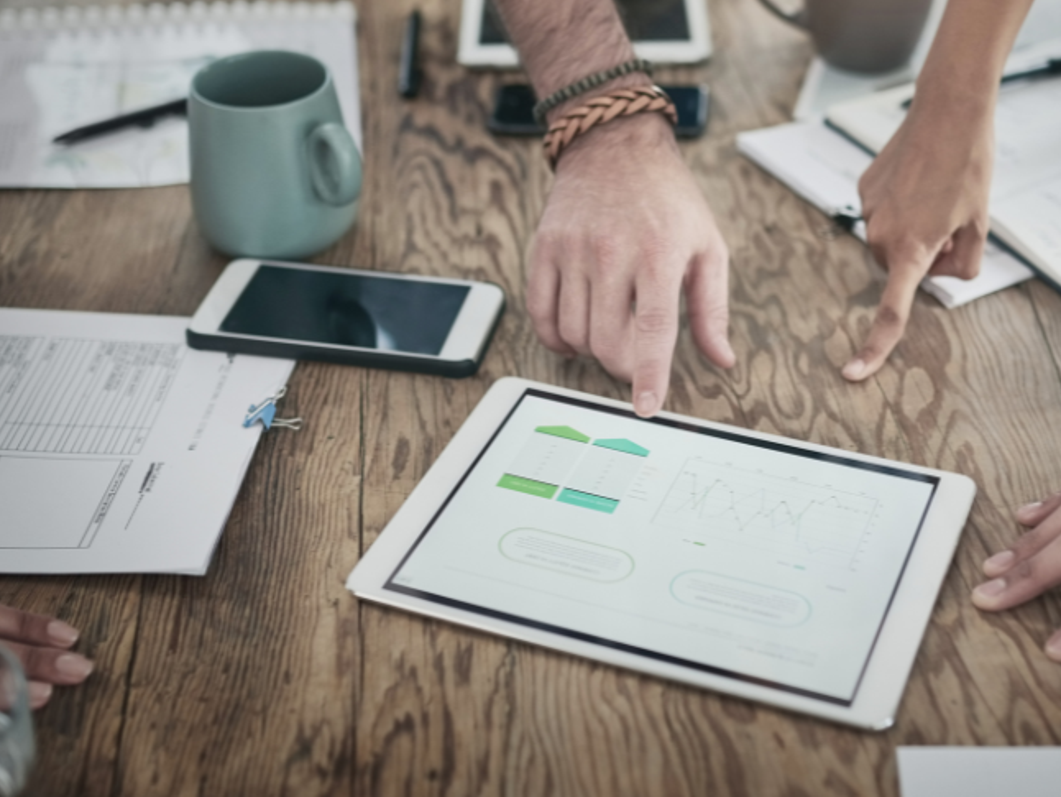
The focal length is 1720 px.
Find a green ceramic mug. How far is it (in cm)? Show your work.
Pixel: (270, 156)
Endpoints: (250, 55), (289, 257)
Size in pixels = sqrt((289 - 250)^2 + (257 - 55)^2) = 206 px
Physical size ≈ 10.1 cm
Depth = focal length * physical size / size in pixels = 1720 * 10.1 / 206 = 84.3 cm
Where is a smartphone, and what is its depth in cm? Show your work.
Pixel: (349, 317)
Endpoints: (196, 311), (495, 326)
Size in pixels = sqrt((495 - 196)^2 + (326 - 311)^2) = 299 px
Physical size ≈ 14.2 cm
Depth = focal length * physical size / size in pixels = 1720 * 14.2 / 299 = 81.7 cm
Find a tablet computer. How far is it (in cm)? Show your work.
Pixel: (679, 551)
Endpoints: (399, 510), (938, 592)
Size in pixels = sqrt((938 - 399)^2 + (592 - 510)^2) = 545 px
Physical size ≈ 21.9 cm
Depth = focal length * physical size / size in pixels = 1720 * 21.9 / 545 = 69.1 cm
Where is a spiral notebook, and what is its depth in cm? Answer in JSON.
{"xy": [78, 81], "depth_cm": 101.1}
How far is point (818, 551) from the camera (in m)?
0.69
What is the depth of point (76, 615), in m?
0.67
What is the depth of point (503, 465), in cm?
72.9
